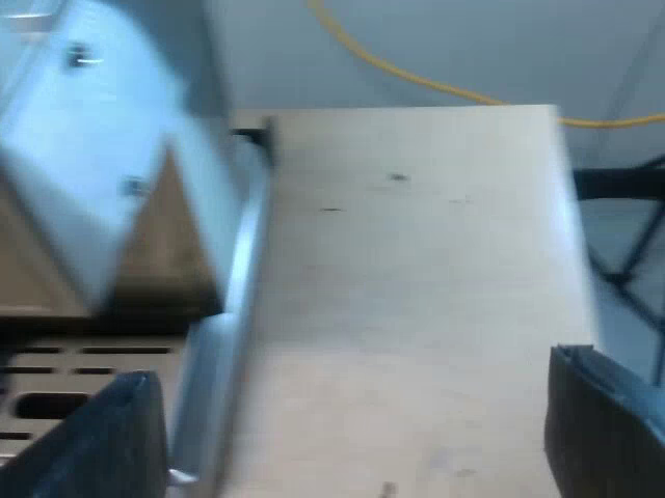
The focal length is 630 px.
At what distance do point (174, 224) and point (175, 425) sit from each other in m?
0.134

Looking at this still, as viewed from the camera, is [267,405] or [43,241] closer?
[43,241]

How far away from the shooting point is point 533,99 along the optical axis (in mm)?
1134

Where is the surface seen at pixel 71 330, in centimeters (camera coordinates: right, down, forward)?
(-19.8, 5.1, 46.7)

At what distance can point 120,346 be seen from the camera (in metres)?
0.457

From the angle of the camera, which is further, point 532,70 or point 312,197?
point 532,70

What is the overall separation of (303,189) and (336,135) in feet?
0.260

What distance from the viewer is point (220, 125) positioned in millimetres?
453

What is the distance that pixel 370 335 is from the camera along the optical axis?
20.39 inches

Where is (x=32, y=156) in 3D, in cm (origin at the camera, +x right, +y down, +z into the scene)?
(-10.7, -3.6, 22.2)

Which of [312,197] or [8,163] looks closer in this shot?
[8,163]

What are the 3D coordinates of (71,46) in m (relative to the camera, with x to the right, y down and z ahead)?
(-0.103, -0.082, 0.244)

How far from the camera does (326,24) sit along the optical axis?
1.075 m

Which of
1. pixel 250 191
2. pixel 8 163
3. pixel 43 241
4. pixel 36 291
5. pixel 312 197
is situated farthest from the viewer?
pixel 312 197

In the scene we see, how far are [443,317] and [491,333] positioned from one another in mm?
41

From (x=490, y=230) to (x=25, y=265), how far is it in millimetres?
418

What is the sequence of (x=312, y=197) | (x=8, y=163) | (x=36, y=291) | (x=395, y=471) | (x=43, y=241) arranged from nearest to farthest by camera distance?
(x=8, y=163) < (x=43, y=241) < (x=36, y=291) < (x=395, y=471) < (x=312, y=197)

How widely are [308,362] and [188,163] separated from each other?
0.198 meters

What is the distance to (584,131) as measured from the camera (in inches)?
45.83

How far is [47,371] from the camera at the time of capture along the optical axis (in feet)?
1.471

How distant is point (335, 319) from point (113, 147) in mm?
284

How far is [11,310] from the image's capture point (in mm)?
273

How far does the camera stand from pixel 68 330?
46.7cm
